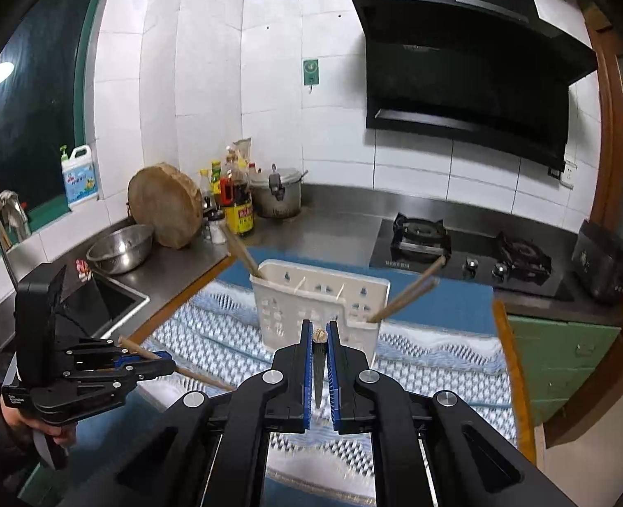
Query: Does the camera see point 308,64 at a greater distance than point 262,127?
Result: no
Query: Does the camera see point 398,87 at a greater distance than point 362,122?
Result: no
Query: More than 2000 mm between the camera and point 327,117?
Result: no
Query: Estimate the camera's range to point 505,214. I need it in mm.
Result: 857 mm
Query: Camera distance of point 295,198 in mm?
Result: 1043 mm
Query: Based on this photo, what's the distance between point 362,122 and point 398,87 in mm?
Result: 228 mm
